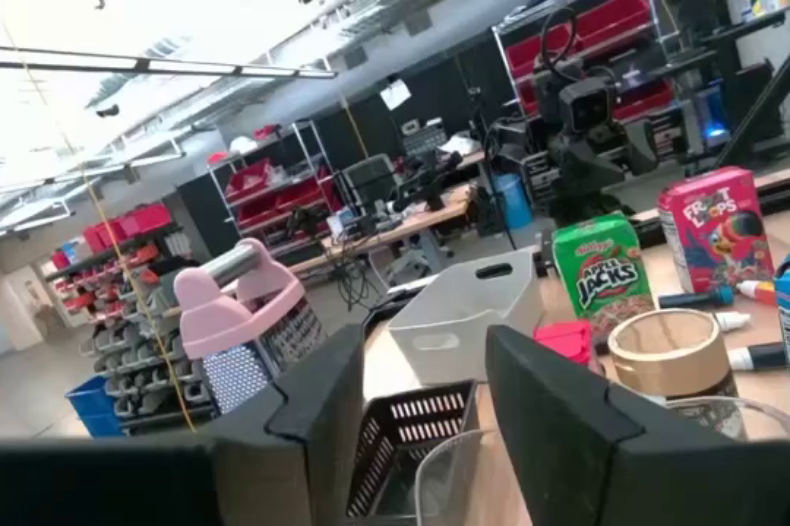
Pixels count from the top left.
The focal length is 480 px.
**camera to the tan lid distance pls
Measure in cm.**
25.0 cm.

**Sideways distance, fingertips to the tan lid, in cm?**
Right 15.3 cm.

